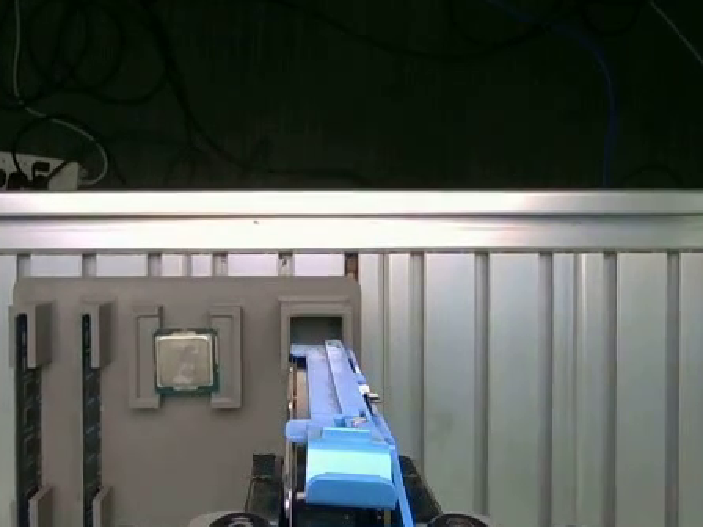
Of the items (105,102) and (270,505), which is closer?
(270,505)

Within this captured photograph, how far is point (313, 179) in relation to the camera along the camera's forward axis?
1215 millimetres

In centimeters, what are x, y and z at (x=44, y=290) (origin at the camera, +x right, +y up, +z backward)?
(-18.2, -1.6, -35.5)

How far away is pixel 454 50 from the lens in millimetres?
1228

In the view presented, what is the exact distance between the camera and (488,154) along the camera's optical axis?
1246 millimetres

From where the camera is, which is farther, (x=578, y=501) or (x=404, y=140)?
(x=404, y=140)

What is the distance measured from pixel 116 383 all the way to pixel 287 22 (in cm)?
99.7

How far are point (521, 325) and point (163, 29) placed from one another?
40.96 inches

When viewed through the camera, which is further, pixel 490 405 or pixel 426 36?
pixel 426 36

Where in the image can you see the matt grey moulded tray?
[192, 463]

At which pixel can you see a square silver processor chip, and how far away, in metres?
[182,361], 0.353 metres

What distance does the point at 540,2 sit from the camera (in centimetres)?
123.7

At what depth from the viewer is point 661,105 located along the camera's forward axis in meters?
1.273

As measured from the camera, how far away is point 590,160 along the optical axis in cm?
126.6

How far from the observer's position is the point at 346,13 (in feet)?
3.949

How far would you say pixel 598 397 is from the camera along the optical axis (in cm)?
40.0

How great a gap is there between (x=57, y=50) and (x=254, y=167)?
45.3 cm

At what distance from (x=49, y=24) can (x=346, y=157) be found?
641 millimetres

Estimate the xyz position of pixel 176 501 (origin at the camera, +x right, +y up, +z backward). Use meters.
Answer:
(-0.105, -0.142, -0.368)

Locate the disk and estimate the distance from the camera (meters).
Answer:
[333,407], 0.166 meters

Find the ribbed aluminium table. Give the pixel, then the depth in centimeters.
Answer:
(586, 392), 39.9 centimeters
